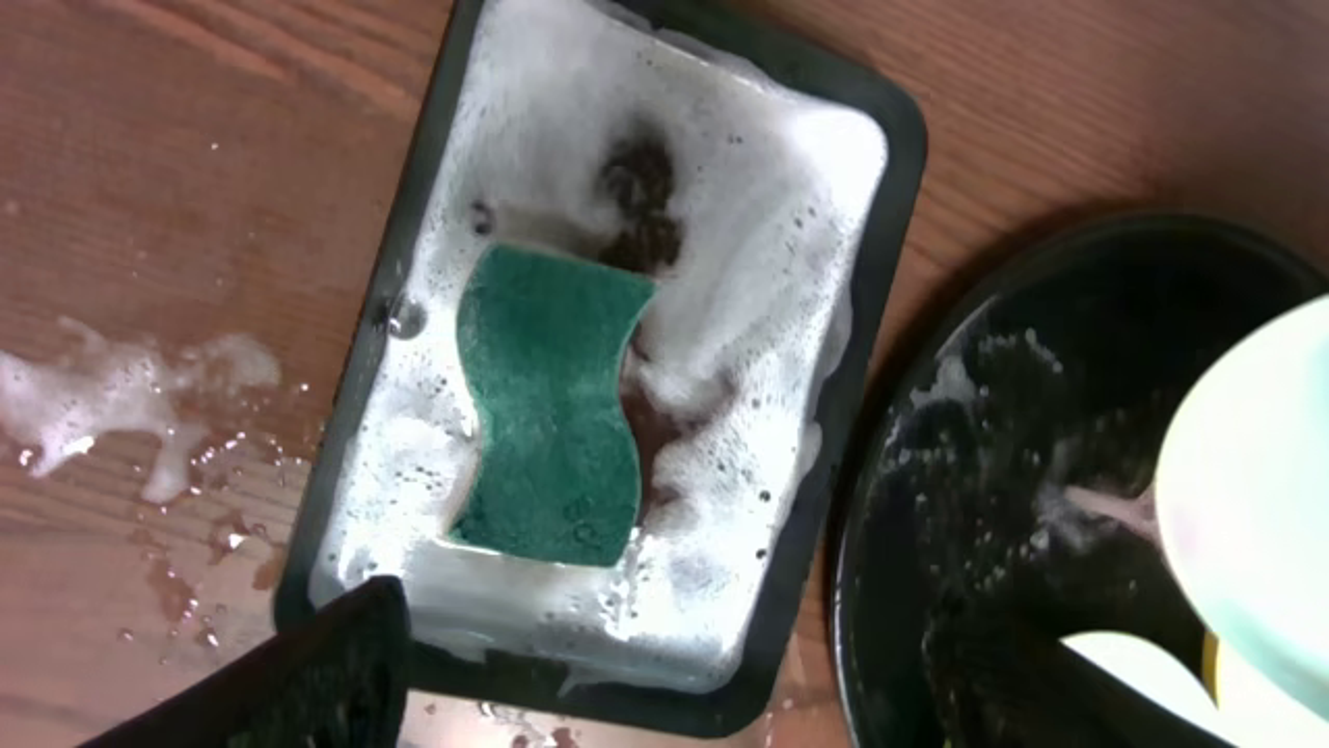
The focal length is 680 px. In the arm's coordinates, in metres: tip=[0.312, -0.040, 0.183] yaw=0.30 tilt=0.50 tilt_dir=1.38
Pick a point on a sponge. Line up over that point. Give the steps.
Sponge: pixel (545, 406)
Going straight down, the gripper lands at: (556, 458)
Error right in the image ≈ -0.005 m
Error up in the image ≈ 0.019 m
Image right, in the arm's axes = (cos(yaw), sin(yaw)) = (cos(0.30), sin(0.30)) = (0.955, 0.296)
Image up, in the arm's axes = (-sin(yaw), cos(yaw)) = (-0.296, 0.955)
Move = error right × image right + error up × image up = -0.005 × (0.955, 0.296) + 0.019 × (-0.296, 0.955) = (-0.010, 0.017) m
New position = tip + move = (0.312, -0.040) + (-0.010, 0.017) = (0.302, -0.023) m
Distance to move = √((-0.010)² + 0.017²) = 0.01972 m
Lined up before moving (within 0.02 m)? 0.01972 < 0.02, so yes
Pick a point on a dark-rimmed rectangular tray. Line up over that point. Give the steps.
Dark-rimmed rectangular tray: pixel (621, 705)
Going straight down, the gripper lands at: (556, 458)
Error right in the image ≈ 0.026 m
Error up in the image ≈ -0.098 m
Image right, in the arm's axes = (cos(yaw), sin(yaw)) = (cos(0.30), sin(0.30)) = (0.955, 0.296)
Image up, in the arm's axes = (-sin(yaw), cos(yaw)) = (-0.296, 0.955)
Move = error right × image right + error up × image up = 0.026 × (0.955, 0.296) + (-0.098) × (-0.296, 0.955) = (0.054, -0.086) m
New position = tip + move = (0.312, -0.040) + (0.054, -0.086) = (0.366, -0.126) m
Distance to move = √(0.054² + (-0.086)²) = 0.102 m
Lined up before moving (within 0.02 m)? 0.102 ≥ 0.02, so no
